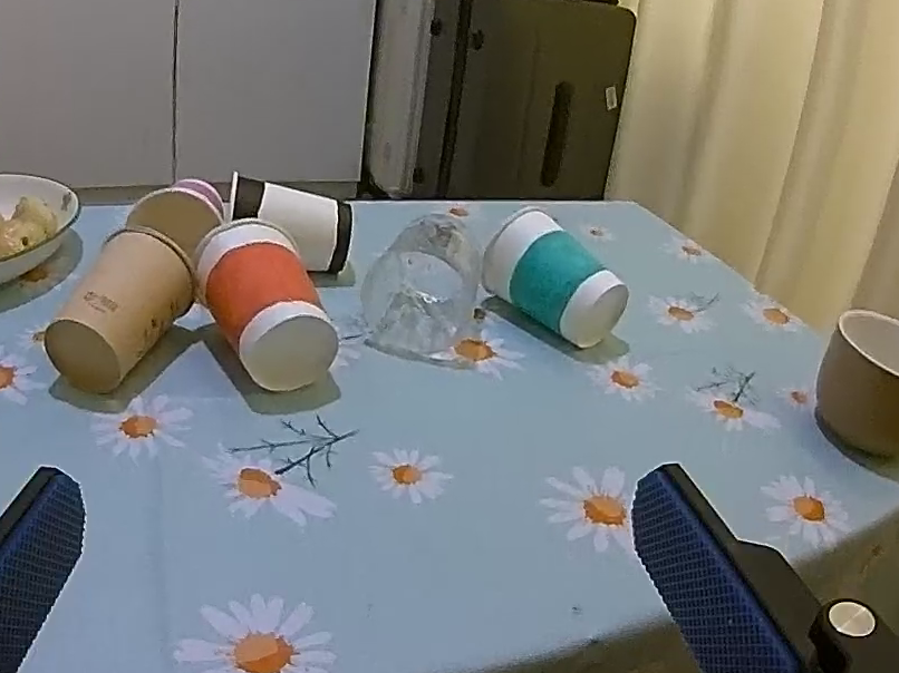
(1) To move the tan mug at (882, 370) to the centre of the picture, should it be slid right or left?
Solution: left
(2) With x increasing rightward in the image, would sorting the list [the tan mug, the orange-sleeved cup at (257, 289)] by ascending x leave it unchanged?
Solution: no
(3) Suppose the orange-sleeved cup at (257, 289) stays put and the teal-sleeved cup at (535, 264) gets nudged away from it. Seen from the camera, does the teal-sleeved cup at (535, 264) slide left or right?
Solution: right
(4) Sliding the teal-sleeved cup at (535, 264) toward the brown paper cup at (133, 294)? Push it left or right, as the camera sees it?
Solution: left
